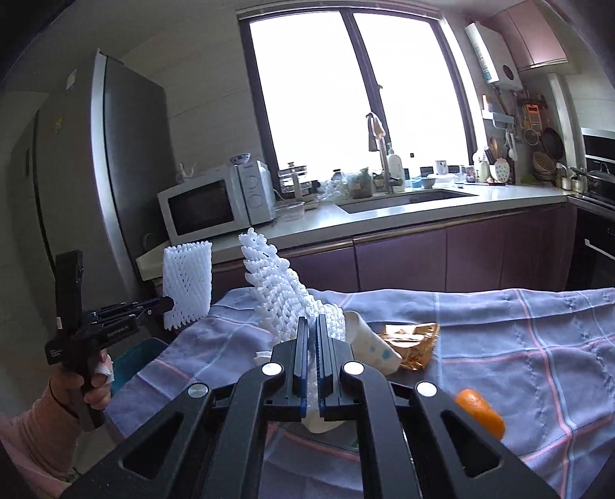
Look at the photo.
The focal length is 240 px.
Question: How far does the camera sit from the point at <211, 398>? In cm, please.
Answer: 6.7 cm

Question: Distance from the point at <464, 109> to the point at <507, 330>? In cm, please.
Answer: 173.3 cm

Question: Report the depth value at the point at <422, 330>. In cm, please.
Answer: 28.5 cm

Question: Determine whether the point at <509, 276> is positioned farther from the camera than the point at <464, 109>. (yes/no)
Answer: no

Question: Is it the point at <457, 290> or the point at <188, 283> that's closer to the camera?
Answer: the point at <188, 283>

